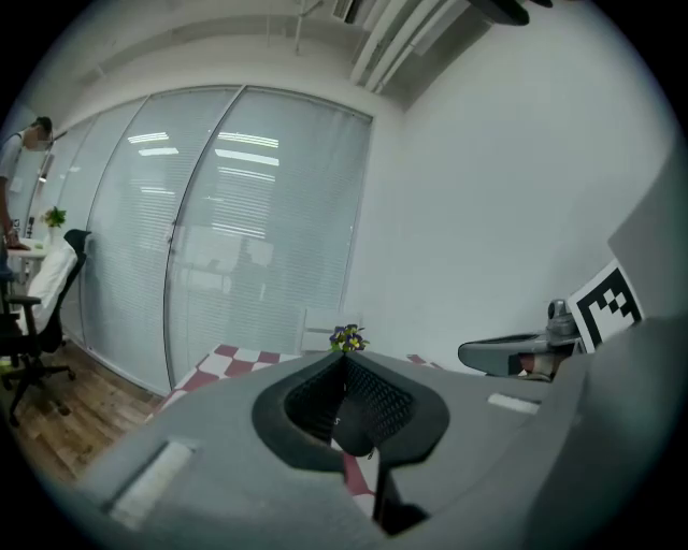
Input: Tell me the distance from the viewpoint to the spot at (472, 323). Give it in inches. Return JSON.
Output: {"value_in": 18.5}
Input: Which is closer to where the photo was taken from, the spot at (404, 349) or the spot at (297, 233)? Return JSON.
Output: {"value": "spot at (404, 349)"}
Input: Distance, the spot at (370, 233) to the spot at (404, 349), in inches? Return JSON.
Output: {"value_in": 27.1}
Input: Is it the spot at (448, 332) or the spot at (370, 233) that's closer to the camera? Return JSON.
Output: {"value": "spot at (448, 332)"}
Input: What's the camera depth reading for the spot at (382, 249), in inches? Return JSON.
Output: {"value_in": 39.7}
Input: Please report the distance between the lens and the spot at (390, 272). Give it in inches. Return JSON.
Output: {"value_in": 38.7}
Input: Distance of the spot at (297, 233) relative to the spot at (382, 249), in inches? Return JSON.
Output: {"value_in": 20.7}
